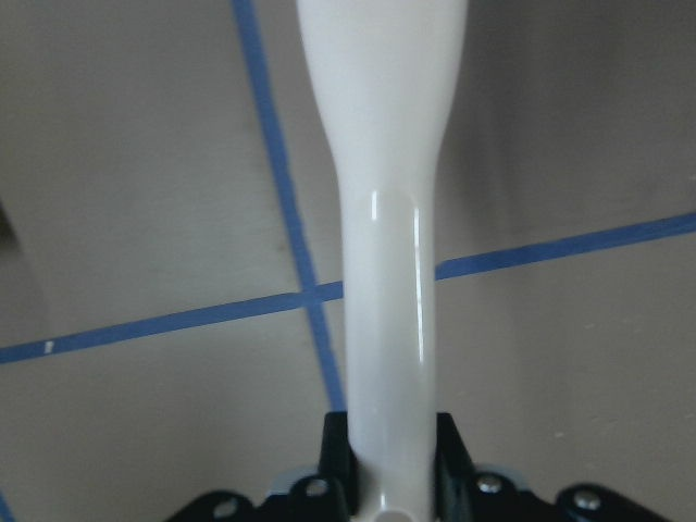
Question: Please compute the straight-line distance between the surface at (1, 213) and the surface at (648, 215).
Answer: 13.0 in

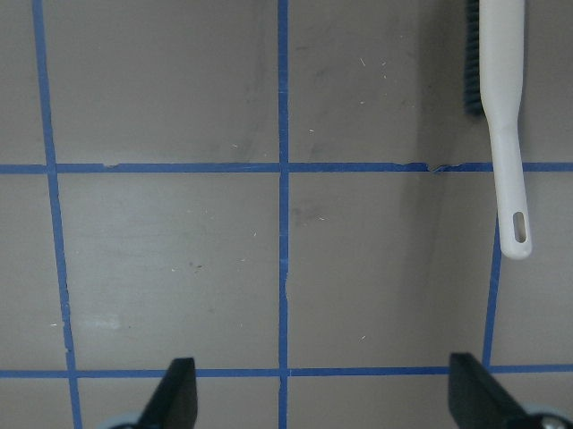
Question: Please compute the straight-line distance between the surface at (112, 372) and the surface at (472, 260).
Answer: 17.0 in

